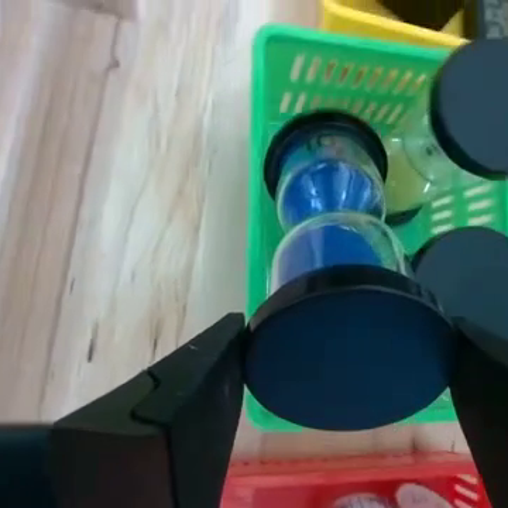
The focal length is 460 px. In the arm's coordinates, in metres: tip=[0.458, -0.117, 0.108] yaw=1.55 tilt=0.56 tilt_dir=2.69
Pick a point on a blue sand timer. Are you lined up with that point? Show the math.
Blue sand timer: at (328, 212)
Spot straight below the gripper: (346, 334)
Gap right in the image: about 0.001 m
Gap up in the image: about 0.033 m
Image right, in the arm's axes = (cos(yaw), sin(yaw)) = (cos(1.55), sin(1.55)) = (0.021, 1.000)
Image up, in the arm's axes = (-sin(yaw), cos(yaw)) = (-1.000, 0.021)
Move = gap right * image right + gap up * image up = 0.001 * (0.021, 1.000) + 0.033 * (-1.000, 0.021) = (-0.033, 0.002) m
Goal = tip + move = (0.458, -0.117) + (-0.033, 0.002) = (0.425, -0.115) m
Distance to move = sqrt((-0.033)^2 + 0.002^2) = 0.033 m
Lined up (within 0.02 m)? 0.033 >= 0.02, so no
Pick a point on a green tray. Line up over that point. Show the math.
Green tray: at (280, 64)
Spot straight below the gripper: (346, 334)
Gap right in the image: about -0.002 m
Gap up in the image: about 0.109 m
Image right, in the arm's axes = (cos(yaw), sin(yaw)) = (cos(1.55), sin(1.55)) = (0.021, 1.000)
Image up, in the arm's axes = (-sin(yaw), cos(yaw)) = (-1.000, 0.021)
Move = gap right * image right + gap up * image up = -0.002 * (0.021, 1.000) + 0.109 * (-1.000, 0.021) = (-0.109, 0.000) m
Goal = tip + move = (0.458, -0.117) + (-0.109, 0.000) = (0.349, -0.117) m
Distance to move = sqrt((-0.109)^2 + 0.000^2) = 0.109 m
Lined up before the move (within 0.02 m)? 0.109 >= 0.02, so no
